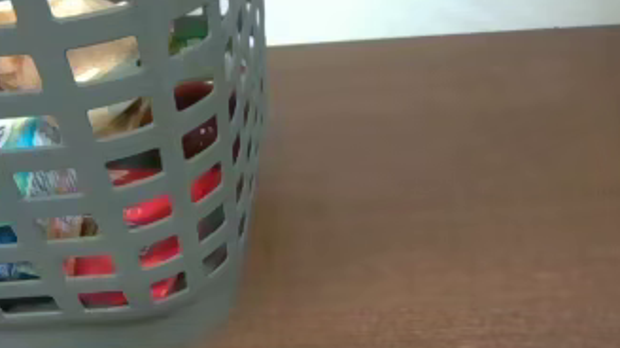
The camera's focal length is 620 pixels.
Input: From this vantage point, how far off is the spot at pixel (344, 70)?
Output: approx. 56.0 cm
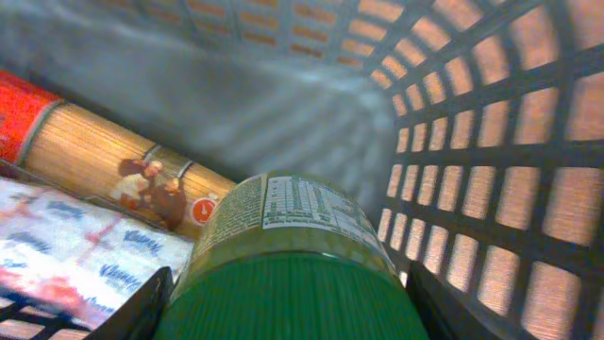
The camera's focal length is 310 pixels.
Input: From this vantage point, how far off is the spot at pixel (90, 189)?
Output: approx. 22.1 cm
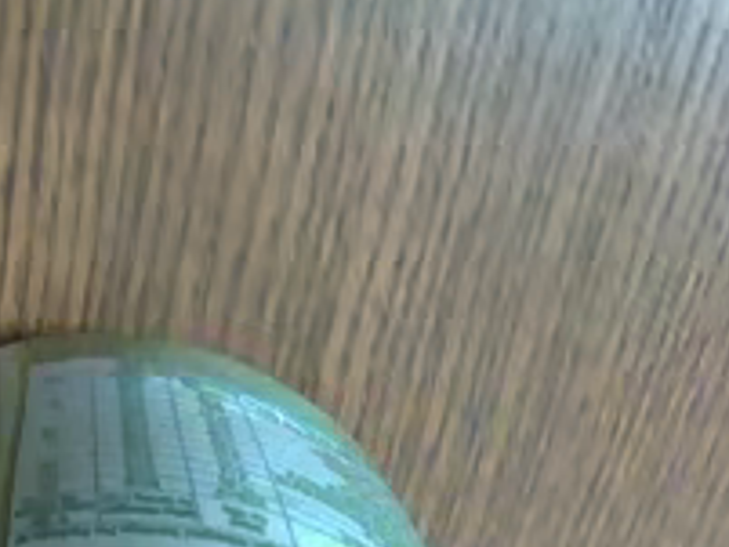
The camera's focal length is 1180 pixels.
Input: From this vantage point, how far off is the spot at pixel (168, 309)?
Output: approx. 12.2 cm
